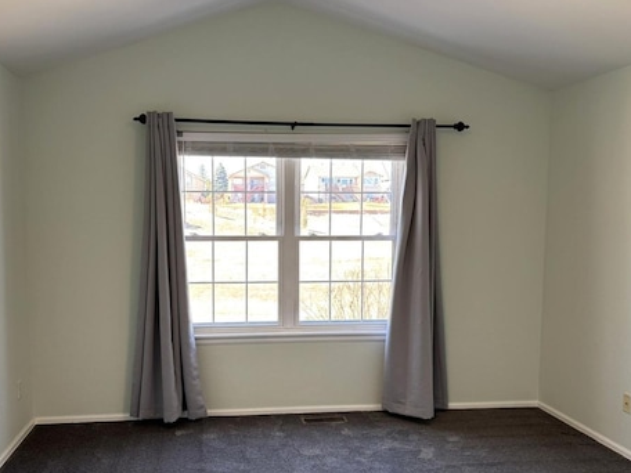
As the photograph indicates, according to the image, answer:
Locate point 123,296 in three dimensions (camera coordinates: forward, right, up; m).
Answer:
(3.26, -1.30, -0.41)

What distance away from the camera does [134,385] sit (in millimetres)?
3199

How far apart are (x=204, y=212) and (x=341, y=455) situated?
1804mm

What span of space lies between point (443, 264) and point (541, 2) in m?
1.75

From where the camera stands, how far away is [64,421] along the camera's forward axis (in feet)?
10.6

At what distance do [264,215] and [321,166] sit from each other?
0.53m

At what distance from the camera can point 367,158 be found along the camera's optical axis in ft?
11.5

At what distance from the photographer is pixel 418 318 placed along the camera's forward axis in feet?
11.4

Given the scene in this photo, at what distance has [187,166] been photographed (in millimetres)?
3392

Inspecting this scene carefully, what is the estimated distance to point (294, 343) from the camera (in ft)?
11.6

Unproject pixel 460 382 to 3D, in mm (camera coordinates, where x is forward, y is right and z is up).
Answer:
(3746, 1051, -1072)

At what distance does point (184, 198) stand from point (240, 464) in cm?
174

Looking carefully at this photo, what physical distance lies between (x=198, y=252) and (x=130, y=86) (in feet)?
3.93

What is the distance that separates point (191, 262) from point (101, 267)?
602 millimetres

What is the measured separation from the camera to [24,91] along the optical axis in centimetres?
307

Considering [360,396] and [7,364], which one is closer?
[7,364]

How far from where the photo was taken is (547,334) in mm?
3764

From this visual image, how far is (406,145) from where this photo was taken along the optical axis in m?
3.55

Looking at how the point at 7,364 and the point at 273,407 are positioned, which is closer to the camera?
the point at 7,364

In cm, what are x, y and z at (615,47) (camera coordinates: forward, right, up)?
(289, 162, 103)

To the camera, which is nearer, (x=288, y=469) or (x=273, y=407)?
(x=288, y=469)
